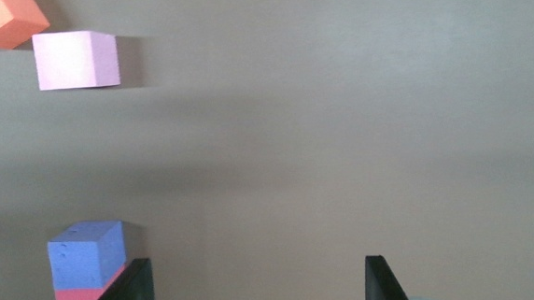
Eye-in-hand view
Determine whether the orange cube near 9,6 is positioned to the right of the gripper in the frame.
nope
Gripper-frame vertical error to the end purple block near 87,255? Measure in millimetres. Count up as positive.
-116
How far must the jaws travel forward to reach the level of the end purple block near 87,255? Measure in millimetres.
245
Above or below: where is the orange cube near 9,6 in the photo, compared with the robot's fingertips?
above
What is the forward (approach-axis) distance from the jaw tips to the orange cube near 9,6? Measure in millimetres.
243
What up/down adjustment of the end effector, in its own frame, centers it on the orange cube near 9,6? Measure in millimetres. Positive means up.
165
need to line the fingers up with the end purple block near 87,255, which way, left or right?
left
